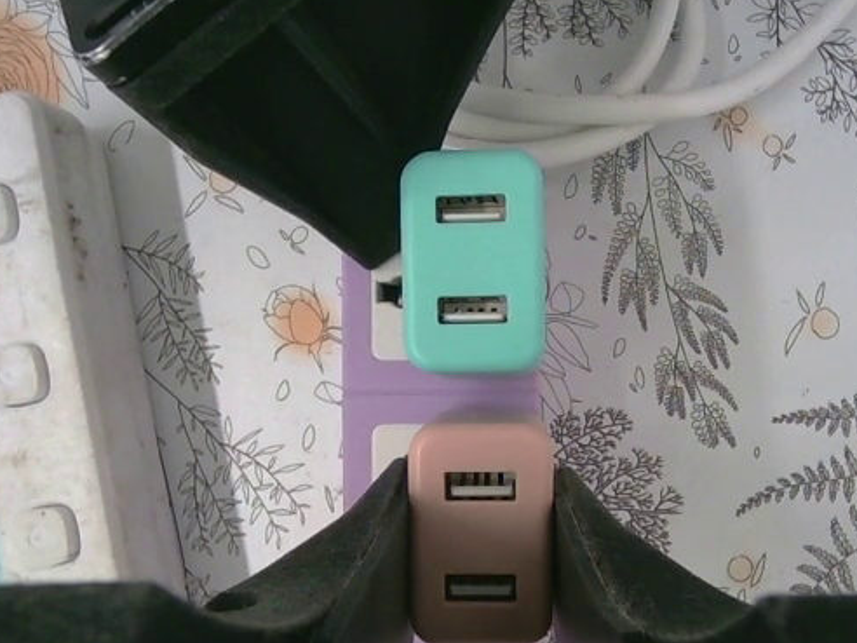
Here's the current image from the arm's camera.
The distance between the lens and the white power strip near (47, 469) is 17.4 centimetres.
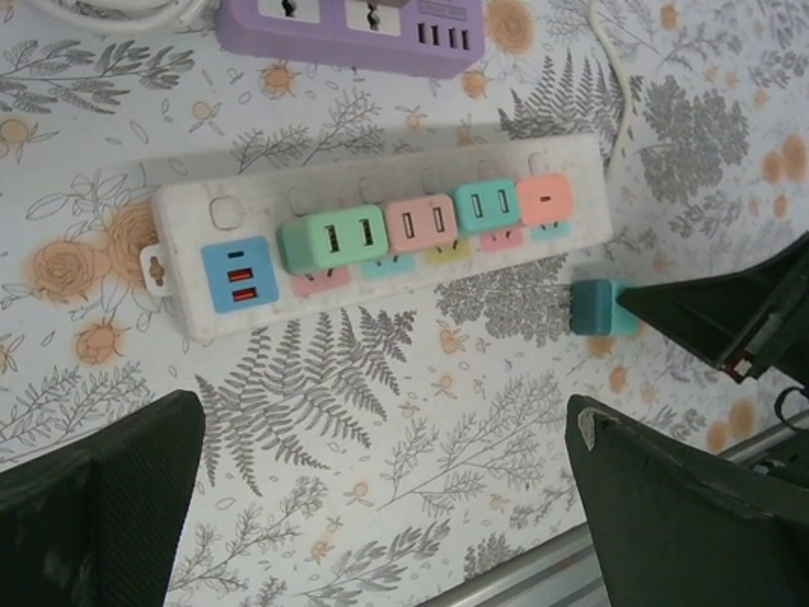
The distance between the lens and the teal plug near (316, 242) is 26.9 centimetres.
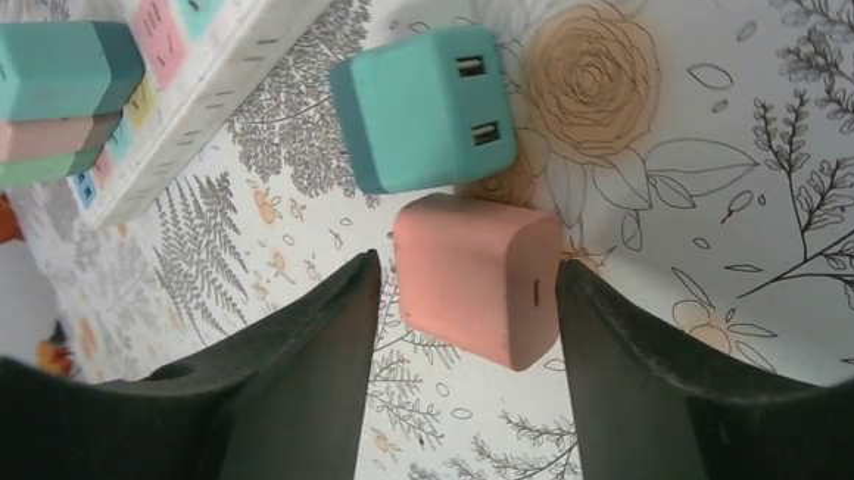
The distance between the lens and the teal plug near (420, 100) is 14.8 centimetres.
